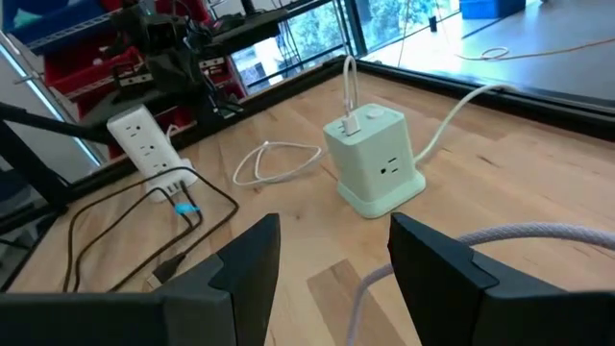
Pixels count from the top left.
The point at [61, 95] is further than the point at [497, 113] by how much? In metres, please.
The depth of the point at [61, 95] exceeds that of the point at [497, 113] by 1.79 m.
Work out how much farther the point at [65, 104] lies from the camera than the point at [463, 148] does. In metres, please.
The front-to-back separation from the point at [463, 148] back to the point at [65, 104] is 1.88 m.
depth from camera for the point at [133, 28]
In metres, please.
Looking through the camera, the point at [133, 28] is about 0.52 m away.
